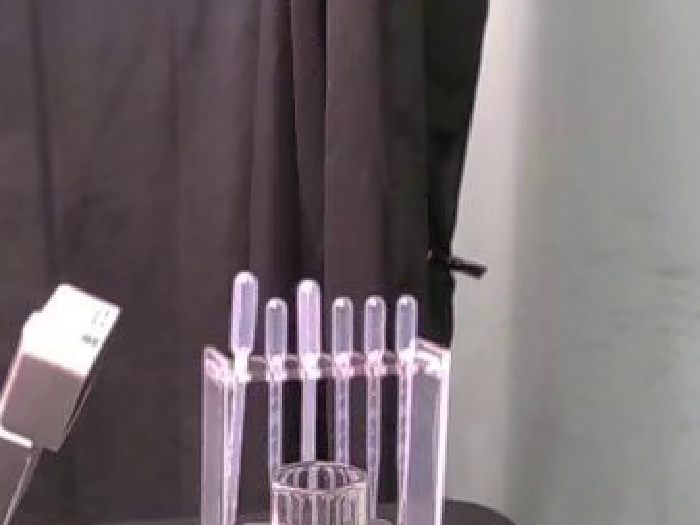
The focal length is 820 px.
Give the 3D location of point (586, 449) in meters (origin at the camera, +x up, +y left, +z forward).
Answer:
(-0.250, -0.313, 1.129)

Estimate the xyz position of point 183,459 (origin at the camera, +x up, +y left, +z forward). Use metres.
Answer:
(-0.297, 0.251, 1.212)

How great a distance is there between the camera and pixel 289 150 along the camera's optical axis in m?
1.020

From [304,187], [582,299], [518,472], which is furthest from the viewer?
[518,472]

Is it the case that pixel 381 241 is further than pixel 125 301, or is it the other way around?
pixel 125 301

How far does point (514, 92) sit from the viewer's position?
1292 mm

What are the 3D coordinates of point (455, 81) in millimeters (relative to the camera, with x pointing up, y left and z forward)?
(254, -146, 1168)

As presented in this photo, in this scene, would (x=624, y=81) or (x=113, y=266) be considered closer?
(x=624, y=81)

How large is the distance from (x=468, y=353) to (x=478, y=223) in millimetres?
231

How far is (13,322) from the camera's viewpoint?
3.787ft

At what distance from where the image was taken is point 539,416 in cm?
124.1

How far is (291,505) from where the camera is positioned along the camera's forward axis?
14.5 cm

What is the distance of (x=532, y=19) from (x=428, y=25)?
19.3cm

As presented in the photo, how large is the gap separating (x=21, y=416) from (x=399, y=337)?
34.9 centimetres

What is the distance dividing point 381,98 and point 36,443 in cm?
68.4

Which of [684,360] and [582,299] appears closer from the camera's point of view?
[684,360]

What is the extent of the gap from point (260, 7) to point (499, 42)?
440 millimetres

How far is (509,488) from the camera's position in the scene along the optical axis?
1.327 metres

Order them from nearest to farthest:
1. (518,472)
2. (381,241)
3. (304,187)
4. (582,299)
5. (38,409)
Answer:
(38,409) < (381,241) < (304,187) < (582,299) < (518,472)

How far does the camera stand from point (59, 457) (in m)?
1.182

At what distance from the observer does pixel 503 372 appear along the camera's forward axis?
4.394 feet

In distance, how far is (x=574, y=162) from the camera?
114.5 centimetres

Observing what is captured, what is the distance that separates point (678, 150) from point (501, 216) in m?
0.406
